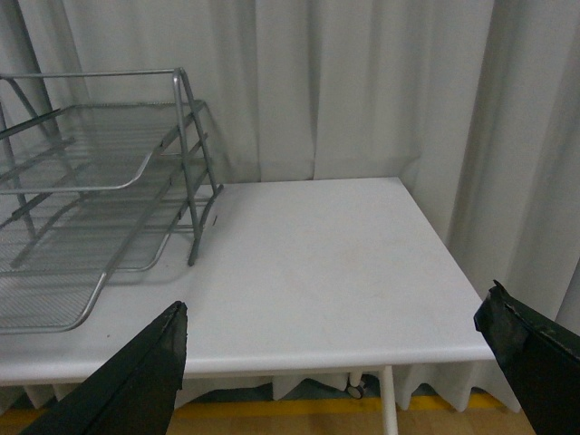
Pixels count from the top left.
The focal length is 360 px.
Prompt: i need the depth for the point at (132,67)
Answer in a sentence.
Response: That's 25.8 in.

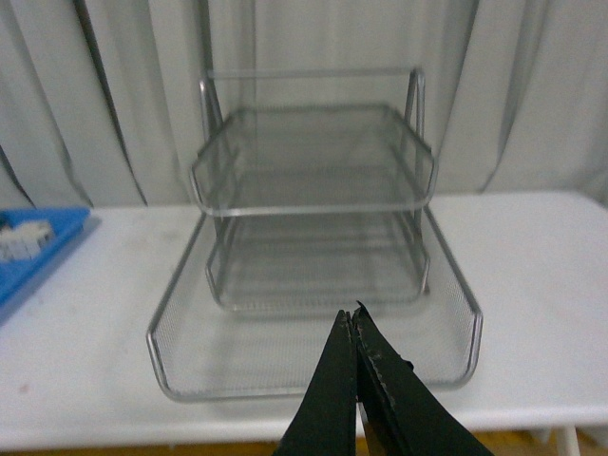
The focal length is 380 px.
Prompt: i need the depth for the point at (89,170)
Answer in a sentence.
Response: That's 27.6 in.

